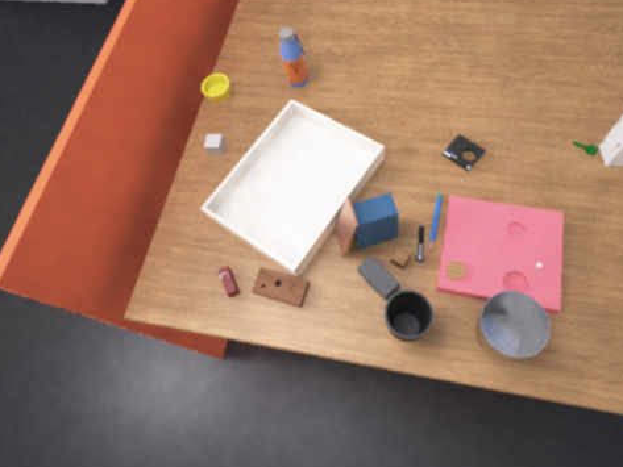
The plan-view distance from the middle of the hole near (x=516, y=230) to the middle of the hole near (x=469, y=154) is 190 mm.
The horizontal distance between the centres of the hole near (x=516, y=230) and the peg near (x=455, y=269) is 139 mm.
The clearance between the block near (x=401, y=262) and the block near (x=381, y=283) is 23 mm.
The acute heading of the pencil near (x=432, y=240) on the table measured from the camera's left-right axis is 75 deg.
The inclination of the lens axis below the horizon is 67 deg.
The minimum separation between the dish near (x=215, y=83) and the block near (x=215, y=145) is 108 mm.
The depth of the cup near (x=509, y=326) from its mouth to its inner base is 117 mm.
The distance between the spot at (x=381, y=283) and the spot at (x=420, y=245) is 112 mm.
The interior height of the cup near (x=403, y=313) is 114 mm.
